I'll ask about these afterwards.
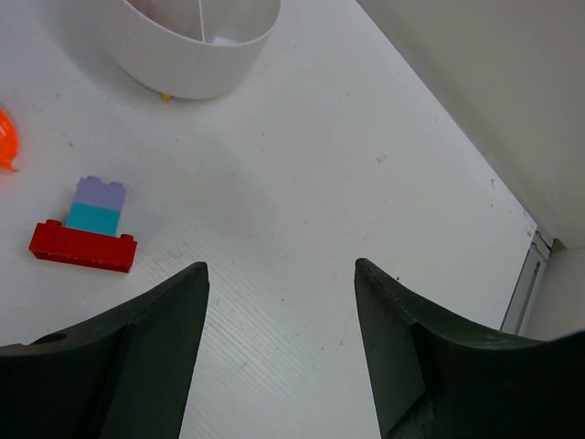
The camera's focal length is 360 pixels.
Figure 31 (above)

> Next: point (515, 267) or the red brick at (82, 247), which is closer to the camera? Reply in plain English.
The red brick at (82, 247) is the nearer one.
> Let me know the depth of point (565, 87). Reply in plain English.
Roughly 46.7cm from the viewpoint.
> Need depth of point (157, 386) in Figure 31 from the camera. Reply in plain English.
Roughly 9.4cm.
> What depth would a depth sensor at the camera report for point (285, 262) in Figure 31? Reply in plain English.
Around 34.9cm.
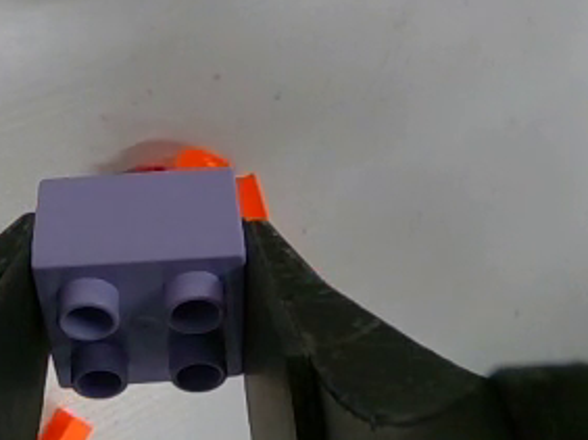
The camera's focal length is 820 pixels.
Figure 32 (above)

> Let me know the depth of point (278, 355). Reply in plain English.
I'd estimate 8.7cm.
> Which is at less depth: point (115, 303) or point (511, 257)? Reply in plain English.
Point (115, 303), by the look of it.
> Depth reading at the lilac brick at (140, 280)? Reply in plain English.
12.2cm from the camera.
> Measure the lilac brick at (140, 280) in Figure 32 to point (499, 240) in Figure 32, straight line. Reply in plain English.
Straight line: 38.8cm.
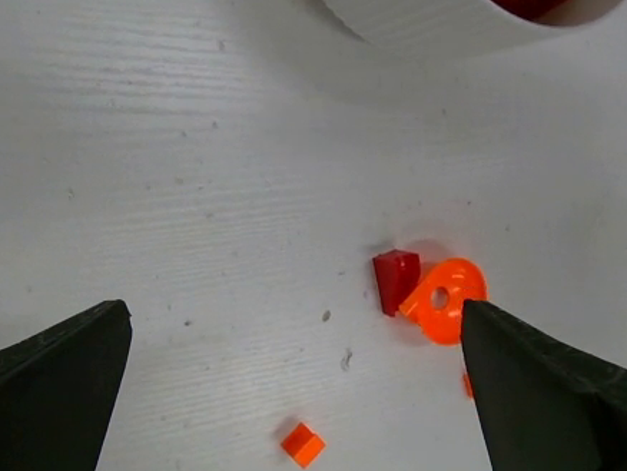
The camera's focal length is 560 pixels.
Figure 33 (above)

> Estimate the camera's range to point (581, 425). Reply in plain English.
Estimated at 8.2cm.
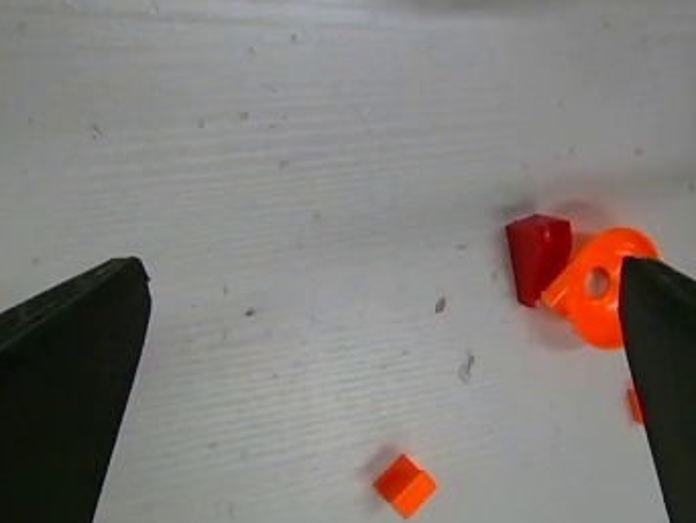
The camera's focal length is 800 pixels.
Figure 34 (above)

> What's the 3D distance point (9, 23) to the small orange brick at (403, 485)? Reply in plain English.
I'd say 19.3cm.
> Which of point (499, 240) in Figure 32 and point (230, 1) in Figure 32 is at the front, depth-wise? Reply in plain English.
Point (230, 1) in Figure 32 is closer.
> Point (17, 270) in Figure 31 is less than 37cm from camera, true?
yep
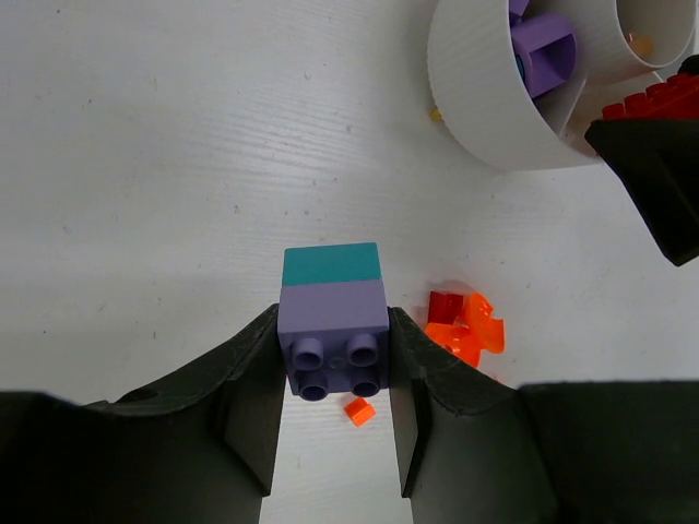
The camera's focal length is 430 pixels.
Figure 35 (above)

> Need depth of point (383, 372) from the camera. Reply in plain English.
Around 13.2cm.
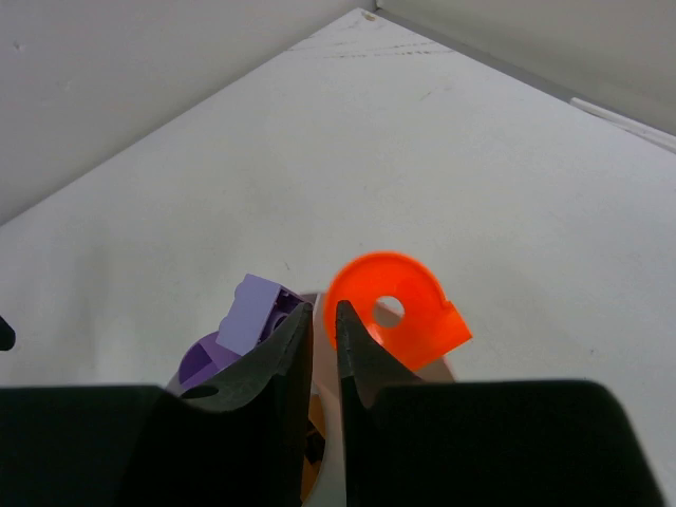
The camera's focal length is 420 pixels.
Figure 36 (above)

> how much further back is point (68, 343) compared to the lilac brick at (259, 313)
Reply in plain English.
About 22.4cm.
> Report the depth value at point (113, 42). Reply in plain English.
It's roughly 54.9cm from the lens.
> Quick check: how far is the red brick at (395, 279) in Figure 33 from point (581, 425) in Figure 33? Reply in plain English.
The distance is about 20.1cm.
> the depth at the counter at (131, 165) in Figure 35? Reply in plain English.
It's 23.4cm away.
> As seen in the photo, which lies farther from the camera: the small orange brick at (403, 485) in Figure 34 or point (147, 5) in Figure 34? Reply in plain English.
The more distant is the small orange brick at (403, 485) in Figure 34.
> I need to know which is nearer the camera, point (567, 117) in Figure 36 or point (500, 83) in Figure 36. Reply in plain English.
Point (567, 117) in Figure 36, it seems.
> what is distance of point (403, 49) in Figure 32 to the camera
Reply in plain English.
42.9cm, roughly.
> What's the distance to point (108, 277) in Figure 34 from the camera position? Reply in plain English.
The camera is 14.0cm from point (108, 277) in Figure 34.
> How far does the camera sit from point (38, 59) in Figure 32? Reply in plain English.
Roughly 29.9cm.
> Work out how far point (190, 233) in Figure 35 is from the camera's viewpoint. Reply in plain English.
It's roughly 24.9cm from the lens.
